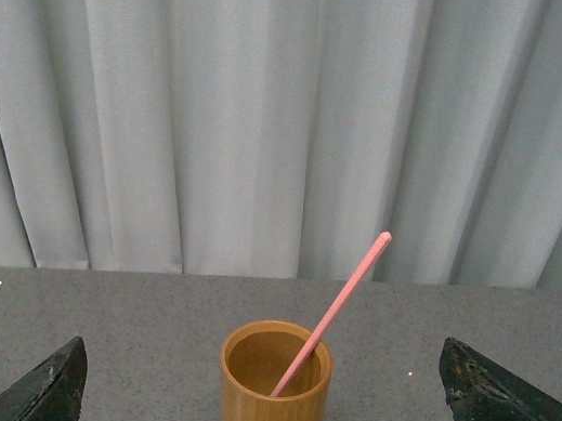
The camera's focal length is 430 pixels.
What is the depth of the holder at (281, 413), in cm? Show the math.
Physical size ≈ 7.4 cm
Endpoints: (222, 413), (323, 413)
Apparent size = 323 - 222 = 101 px
Depth = focal length * physical size / apparent size = 430 * 7.4 / 101 = 31.5 cm
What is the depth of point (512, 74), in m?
0.500
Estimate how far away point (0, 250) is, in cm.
64.4
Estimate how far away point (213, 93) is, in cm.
52.4
